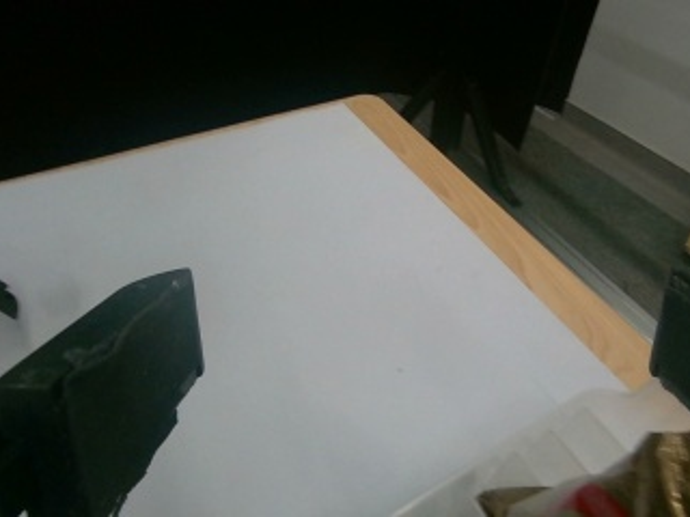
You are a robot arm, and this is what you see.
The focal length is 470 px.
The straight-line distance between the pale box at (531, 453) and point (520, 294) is 164 millimeters.
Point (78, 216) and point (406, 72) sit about 980 millimeters from each other.
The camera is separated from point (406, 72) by 1219 millimeters.
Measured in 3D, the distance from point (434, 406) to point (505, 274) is 135 millimeters.
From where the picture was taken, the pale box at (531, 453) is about 226 millimeters away.
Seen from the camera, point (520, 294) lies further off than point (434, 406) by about 59 millimeters.
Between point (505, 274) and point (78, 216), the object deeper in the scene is point (78, 216).
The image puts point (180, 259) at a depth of 408 millimeters.
